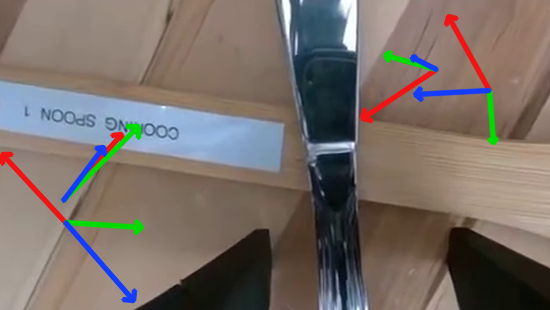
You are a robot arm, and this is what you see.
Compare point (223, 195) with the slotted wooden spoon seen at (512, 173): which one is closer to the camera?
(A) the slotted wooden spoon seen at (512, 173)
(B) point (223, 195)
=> A
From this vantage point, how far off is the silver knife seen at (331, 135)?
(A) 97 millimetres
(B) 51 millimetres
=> A
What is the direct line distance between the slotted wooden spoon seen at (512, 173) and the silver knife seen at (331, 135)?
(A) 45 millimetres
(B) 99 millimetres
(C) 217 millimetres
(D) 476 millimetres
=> A
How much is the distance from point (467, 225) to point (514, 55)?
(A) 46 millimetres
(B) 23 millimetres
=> A
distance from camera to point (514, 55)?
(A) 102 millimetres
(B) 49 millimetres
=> A
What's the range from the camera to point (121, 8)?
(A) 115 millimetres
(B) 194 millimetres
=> A
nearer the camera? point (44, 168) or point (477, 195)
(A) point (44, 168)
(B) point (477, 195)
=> B
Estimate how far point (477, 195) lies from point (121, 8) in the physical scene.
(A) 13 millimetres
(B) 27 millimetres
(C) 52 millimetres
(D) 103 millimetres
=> D
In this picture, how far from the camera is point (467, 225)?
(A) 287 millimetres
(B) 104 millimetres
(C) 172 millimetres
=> B
